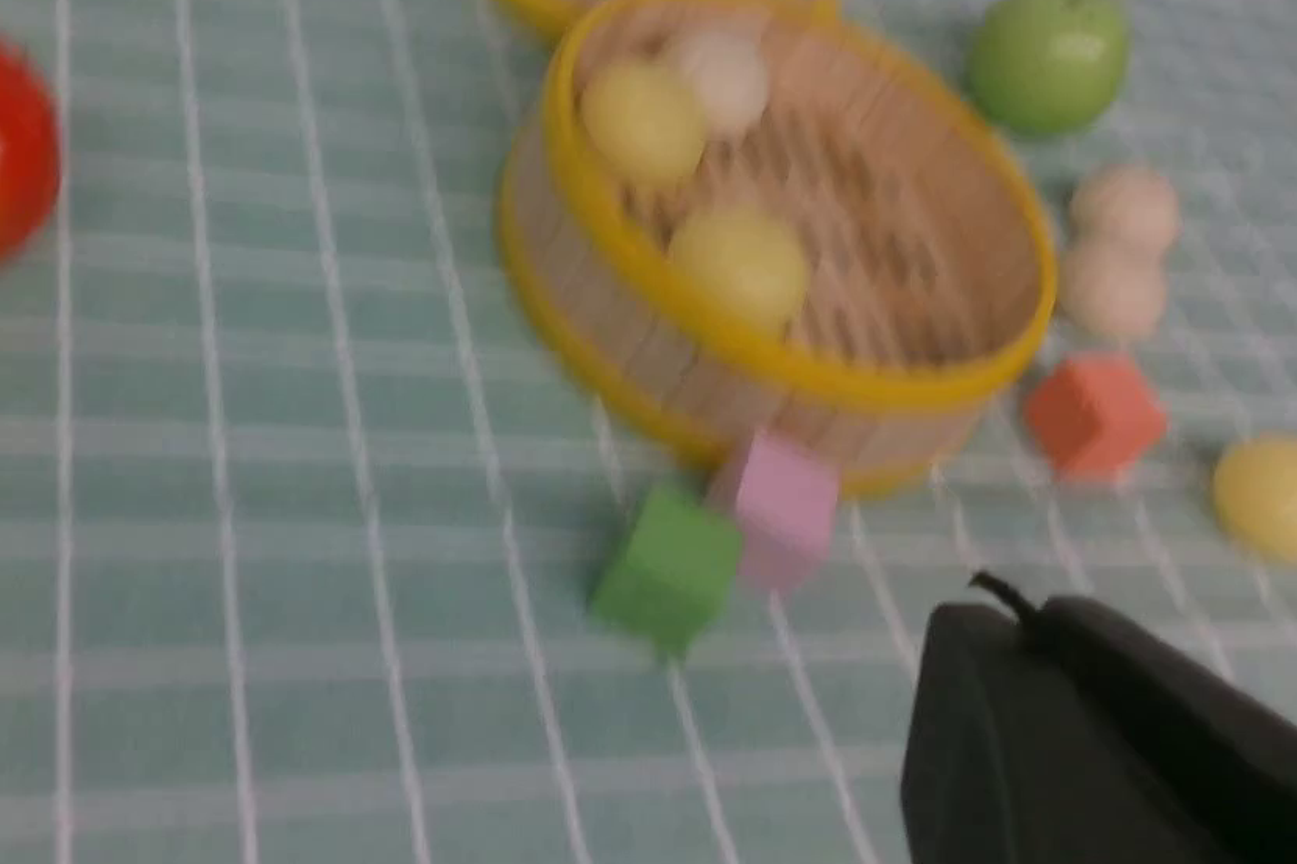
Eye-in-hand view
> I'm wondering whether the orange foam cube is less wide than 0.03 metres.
No.
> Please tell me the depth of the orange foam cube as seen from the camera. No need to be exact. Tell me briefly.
About 0.56 metres.
